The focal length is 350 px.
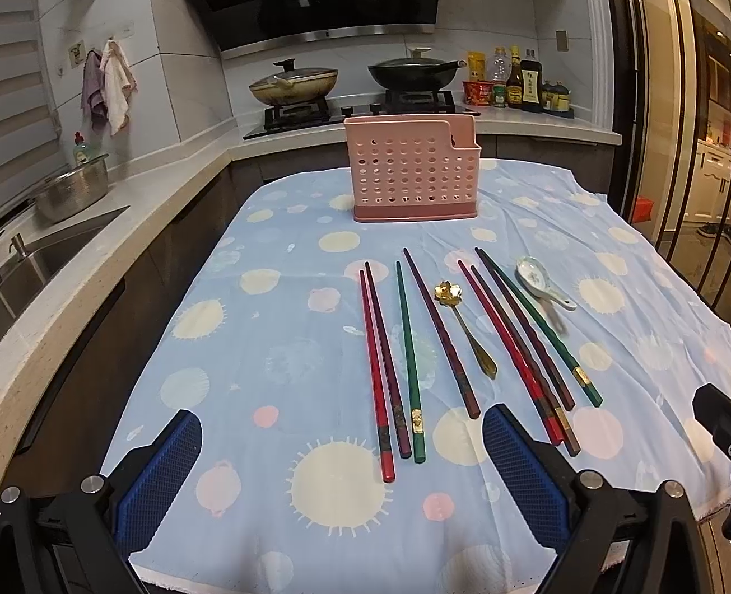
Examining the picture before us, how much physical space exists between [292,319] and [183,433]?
0.245 m

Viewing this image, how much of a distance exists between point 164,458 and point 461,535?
0.558 ft

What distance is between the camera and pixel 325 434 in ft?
0.742

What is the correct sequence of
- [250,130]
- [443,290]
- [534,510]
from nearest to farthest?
[534,510] → [443,290] → [250,130]

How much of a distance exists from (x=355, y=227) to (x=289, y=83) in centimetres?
76.3

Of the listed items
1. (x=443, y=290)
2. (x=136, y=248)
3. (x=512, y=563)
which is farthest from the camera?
(x=136, y=248)

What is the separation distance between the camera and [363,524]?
17.2 cm

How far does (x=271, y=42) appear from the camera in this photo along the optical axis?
108.6 centimetres

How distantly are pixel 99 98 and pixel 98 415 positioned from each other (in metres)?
0.919

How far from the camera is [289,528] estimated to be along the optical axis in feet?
0.559

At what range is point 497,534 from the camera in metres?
0.157

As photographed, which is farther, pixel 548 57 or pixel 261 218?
pixel 548 57

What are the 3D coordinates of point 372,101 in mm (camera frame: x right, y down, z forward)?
(42, -838, 1312)

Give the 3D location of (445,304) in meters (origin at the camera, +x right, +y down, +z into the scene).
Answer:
(0.078, 0.007, 0.330)

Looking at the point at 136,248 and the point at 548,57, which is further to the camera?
the point at 548,57

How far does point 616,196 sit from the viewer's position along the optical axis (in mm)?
1024

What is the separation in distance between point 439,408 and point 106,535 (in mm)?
226

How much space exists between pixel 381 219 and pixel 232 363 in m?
0.298

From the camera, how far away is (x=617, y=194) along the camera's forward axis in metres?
1.019

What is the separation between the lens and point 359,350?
290 mm

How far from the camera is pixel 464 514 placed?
17.1 cm

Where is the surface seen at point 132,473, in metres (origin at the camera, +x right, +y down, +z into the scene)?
(-0.056, 0.043, 0.062)
